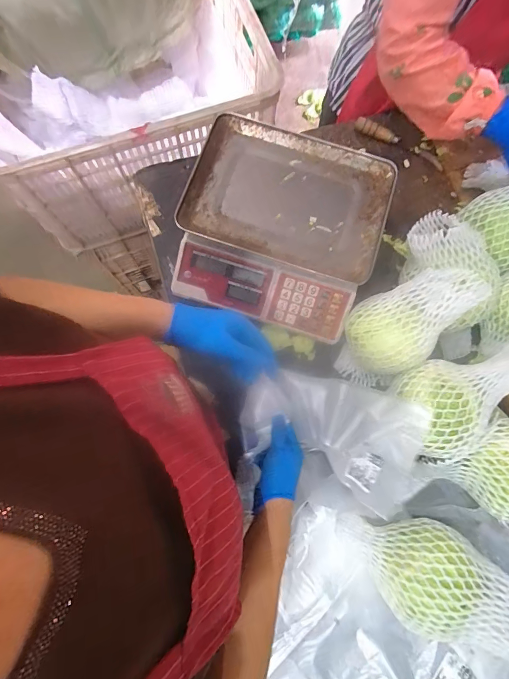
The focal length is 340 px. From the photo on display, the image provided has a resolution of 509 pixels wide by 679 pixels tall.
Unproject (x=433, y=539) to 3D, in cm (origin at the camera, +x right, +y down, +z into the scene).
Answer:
(24.5, 27.2, 46.9)

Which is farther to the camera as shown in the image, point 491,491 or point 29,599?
point 491,491

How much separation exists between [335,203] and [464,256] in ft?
0.704

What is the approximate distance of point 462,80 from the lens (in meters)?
0.529

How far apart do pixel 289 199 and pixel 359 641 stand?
0.708m

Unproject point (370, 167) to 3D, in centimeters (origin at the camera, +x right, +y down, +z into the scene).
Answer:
(19.6, -29.0, 58.0)

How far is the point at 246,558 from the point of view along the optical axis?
40.7 centimetres

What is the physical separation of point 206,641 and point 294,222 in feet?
1.727

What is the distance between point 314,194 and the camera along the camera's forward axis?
0.576 m

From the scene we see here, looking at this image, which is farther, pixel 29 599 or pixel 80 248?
pixel 80 248

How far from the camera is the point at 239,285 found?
1.950ft

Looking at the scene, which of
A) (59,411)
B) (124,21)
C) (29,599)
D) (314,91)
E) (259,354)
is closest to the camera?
(29,599)

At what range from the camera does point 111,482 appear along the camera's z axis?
0.752ft

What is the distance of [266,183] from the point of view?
0.579m

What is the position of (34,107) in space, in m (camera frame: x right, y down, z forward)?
(-0.497, -0.525, 0.778)

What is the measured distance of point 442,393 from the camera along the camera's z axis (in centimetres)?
48.1

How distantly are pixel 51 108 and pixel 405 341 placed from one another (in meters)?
0.902

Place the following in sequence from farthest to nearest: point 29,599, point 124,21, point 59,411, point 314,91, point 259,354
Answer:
point 314,91
point 124,21
point 259,354
point 59,411
point 29,599

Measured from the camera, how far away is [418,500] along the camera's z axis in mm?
576

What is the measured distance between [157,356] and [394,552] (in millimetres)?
421

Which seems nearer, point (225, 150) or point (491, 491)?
point (491, 491)

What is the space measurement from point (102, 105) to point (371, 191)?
0.688m

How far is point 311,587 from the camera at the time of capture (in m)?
0.536
